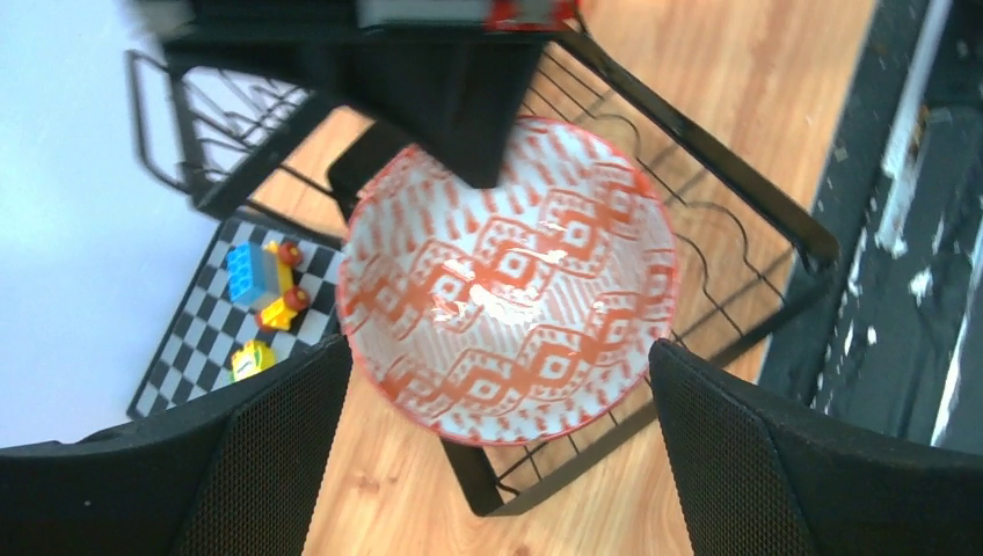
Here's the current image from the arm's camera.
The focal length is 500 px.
> Is the separation between the patterned bowl at [510, 284] and the tool tip below 5 cm?
Options: Yes | No
No
> Is the dish rack at [749, 234] within a radius of 20 cm around the gripper fingertips?
Options: No | Yes
No
